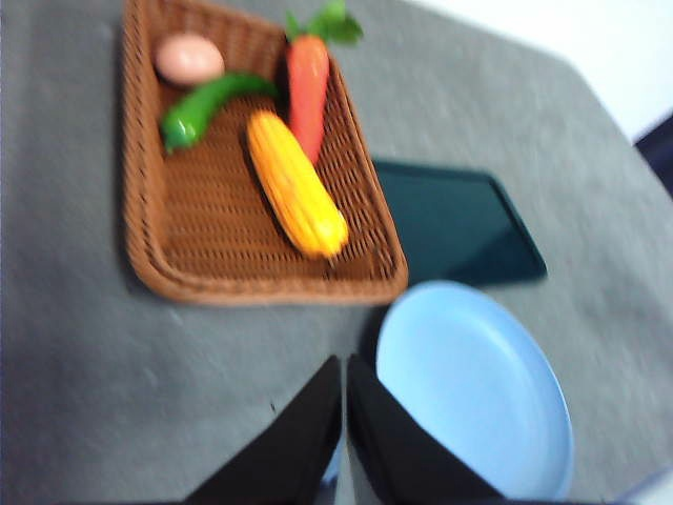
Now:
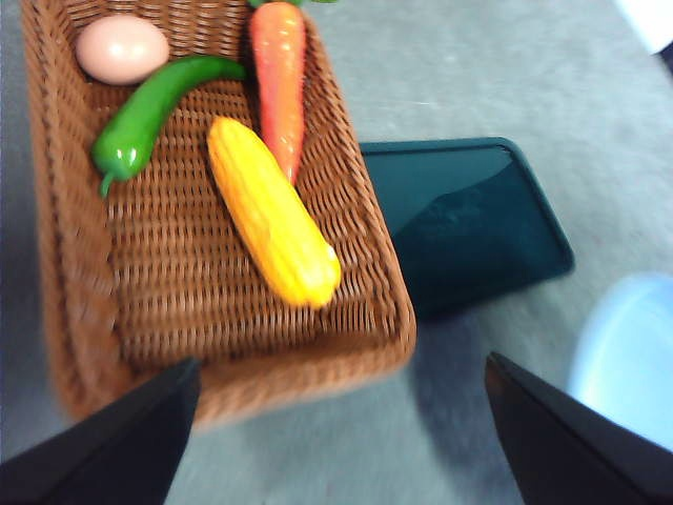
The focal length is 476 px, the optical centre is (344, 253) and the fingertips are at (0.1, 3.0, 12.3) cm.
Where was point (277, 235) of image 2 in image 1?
[299, 193]
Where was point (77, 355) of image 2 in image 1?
[150, 233]
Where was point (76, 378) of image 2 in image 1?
[148, 247]
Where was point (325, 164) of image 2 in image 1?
[339, 156]
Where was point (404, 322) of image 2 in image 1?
[398, 270]
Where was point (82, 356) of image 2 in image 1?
[154, 234]
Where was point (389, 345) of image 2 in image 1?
[385, 280]
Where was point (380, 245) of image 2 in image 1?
[381, 215]
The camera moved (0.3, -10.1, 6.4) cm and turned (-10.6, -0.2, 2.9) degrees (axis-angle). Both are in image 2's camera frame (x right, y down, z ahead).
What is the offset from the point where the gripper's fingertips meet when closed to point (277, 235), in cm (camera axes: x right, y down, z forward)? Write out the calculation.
Same point in image 1: (299, 193)
Lens distortion: small
Corrected for the turn = (299, 193) rotated by (10.6, 0.2, -2.9) degrees = (293, 103)
Disparity in y = 103 - 235 = -132 px
Pixels from centre = 103 - 253 = -150 px
Depth = (focal length × move down - pixels from centre × move ahead) / disparity = (476 × (-10.1) - (-150) × 6.4) / (-132) = (-4807.6 - (-960)) / (-132) = -3847.6 / (-132) = 29.1 cm
Right of the camera = (x - centre x) × depth / focal length = (277 - 344) × 29.1 / 476 = -4.1 cm
Down from the camera = (y - centre y) × depth / focal length = (235 - 253) × 29.1 / 476 = -1.1 cm
From the fingertips = (right, down, depth) - fingertips = (-4.1, -1.1, 29.1) - (0.1, 3.0, 12.3) = (-4.2, -4.1, 16.8) cm
Would closing now pinch that exact spot? no
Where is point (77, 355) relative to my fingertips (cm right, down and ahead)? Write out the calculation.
Same point in image 1: (150, 233)
Lens distortion: small
Corrected for the turn = (150, 233) rotated by (10.6, 0.2, -2.9) degrees = (144, 153)
Disparity in y = 153 - 355 = -202 px
Pixels from centre = 153 - 253 = -100 px
Depth = (focal length × move down - pixels from centre × move ahead) / disparity = (476 × (-10.1) - (-100) × 6.4) / (-202) = (-4807.6 - (-640)) / (-202) = -4167.6 / (-202) = 20.6 cm
Right of the camera = (x - centre x) × depth / focal length = (77 - 344) × 20.6 / 476 = -11.6 cm
Down from the camera = (y - centre y) × depth / focal length = (355 - 253) × 20.6 / 476 = 4.4 cm
From the fingertips = (right, down, depth) - fingertips = (-11.6, 4.4, 20.6) - (0.1, 3.0, 12.3) = (-11.7, 1.4, 8.3) cm
Would closing now pinch that exact spot? no
